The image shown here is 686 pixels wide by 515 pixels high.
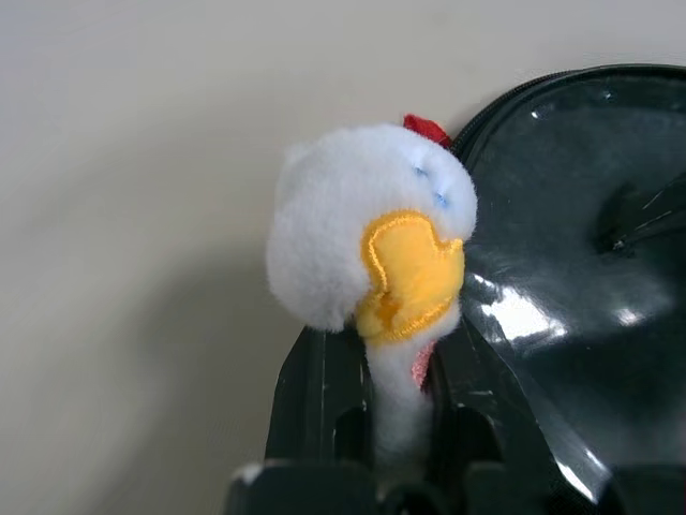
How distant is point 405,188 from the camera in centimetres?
6.6

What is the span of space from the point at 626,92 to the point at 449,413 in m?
0.15

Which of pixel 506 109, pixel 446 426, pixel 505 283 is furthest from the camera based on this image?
pixel 506 109

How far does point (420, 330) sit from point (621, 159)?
0.13 m

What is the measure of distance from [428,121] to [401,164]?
0.315ft

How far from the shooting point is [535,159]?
144 millimetres

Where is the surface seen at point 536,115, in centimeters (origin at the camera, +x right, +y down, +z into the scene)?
(6.9, -5.1, 14.9)

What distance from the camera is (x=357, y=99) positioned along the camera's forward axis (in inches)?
6.39

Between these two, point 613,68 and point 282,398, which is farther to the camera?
point 613,68

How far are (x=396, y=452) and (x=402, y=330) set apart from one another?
2.0 cm

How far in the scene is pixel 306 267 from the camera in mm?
65

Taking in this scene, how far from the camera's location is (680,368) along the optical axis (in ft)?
0.38

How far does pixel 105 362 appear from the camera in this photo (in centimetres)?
11.5

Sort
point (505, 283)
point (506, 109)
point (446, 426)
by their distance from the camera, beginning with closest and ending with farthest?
point (446, 426) → point (505, 283) → point (506, 109)

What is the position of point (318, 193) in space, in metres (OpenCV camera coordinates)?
(-0.004, -0.010, 0.065)

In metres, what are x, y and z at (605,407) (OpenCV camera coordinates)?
(0.069, 0.039, 0.109)

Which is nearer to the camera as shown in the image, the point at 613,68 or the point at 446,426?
the point at 446,426

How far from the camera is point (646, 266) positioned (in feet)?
0.41

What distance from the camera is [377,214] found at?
6.5 centimetres

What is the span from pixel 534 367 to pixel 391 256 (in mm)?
70

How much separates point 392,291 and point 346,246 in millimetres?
10

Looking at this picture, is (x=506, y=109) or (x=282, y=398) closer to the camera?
(x=282, y=398)

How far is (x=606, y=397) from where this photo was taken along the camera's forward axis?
4.36 inches
